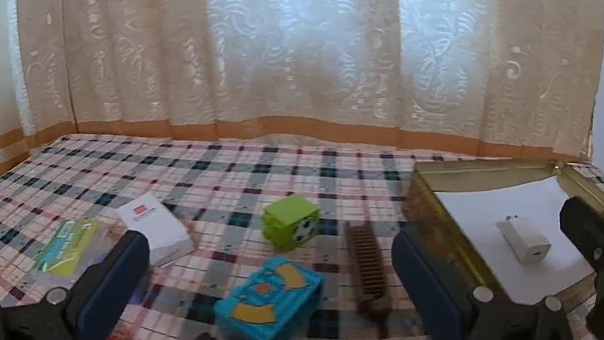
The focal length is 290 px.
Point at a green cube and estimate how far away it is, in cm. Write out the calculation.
Pixel: (291, 221)
Edge pixels: (263, 236), (318, 208)
Apparent span = sqrt((318 - 263)^2 + (236 - 208)^2) = 62 px
Physical span ≈ 5.4 cm
Distance = focal length * physical span / apparent span = 290 * 5.4 / 62 = 25.3 cm
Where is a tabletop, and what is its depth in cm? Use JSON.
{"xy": [192, 167], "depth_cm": 38.3}
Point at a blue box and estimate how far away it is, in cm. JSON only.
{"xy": [266, 305], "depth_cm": 15.4}
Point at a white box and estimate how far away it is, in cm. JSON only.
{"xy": [156, 221], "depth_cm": 23.2}
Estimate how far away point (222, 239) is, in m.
0.251
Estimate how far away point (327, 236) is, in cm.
25.7
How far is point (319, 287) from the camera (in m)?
0.171
